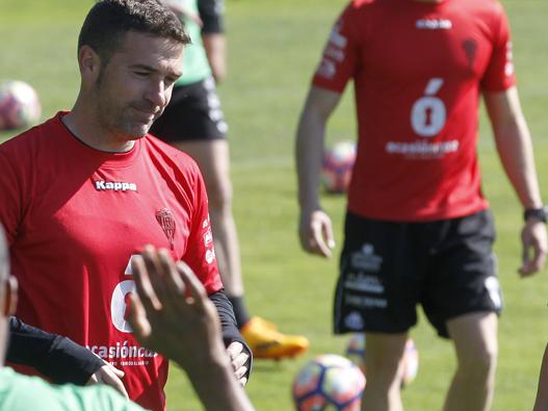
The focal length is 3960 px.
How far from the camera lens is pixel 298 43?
144ft

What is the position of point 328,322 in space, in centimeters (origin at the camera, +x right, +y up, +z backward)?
(30, -65, -2207)

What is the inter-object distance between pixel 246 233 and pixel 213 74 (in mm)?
2806

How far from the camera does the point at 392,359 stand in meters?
15.5

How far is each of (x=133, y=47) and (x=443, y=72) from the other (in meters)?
5.48

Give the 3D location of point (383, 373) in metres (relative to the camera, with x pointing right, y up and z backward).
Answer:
(0.43, -0.65, -15.46)

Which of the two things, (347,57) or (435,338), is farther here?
(435,338)

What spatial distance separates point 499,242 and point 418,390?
272 inches

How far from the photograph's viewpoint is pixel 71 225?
10.3m

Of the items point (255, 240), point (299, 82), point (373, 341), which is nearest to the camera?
point (373, 341)

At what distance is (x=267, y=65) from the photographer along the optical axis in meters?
41.1

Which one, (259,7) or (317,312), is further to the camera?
(259,7)

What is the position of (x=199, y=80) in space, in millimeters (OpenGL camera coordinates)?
(-396, 660, -20931)

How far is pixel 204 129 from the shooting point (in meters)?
20.9

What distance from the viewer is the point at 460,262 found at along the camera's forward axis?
50.6 feet

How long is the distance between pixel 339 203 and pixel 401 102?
12.9 metres

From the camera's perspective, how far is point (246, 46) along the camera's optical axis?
43561 mm

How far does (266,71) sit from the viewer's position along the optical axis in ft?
132

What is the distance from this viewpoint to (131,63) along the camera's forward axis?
1032 centimetres

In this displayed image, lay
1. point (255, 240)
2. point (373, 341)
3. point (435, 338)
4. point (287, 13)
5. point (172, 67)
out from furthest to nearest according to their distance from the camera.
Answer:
point (287, 13) → point (255, 240) → point (435, 338) → point (373, 341) → point (172, 67)

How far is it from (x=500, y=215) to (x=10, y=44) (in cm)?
1580

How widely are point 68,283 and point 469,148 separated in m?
5.65

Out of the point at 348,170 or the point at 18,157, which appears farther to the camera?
the point at 348,170
